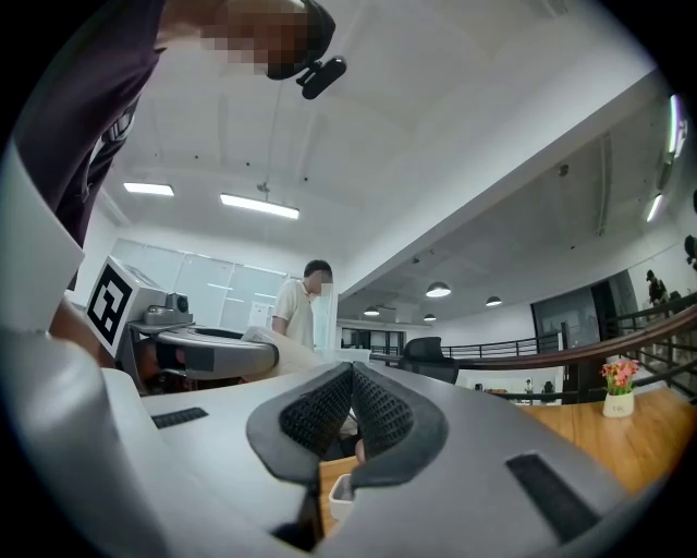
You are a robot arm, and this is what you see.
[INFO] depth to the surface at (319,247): 4.2 m
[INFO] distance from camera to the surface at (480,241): 2.8 m
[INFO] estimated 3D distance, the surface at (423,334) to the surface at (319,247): 4.6 m
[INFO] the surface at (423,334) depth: 5.4 m
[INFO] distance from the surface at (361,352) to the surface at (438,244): 2.6 m
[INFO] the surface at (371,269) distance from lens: 2.6 m
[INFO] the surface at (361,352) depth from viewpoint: 1.7 m
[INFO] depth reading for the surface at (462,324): 4.5 m
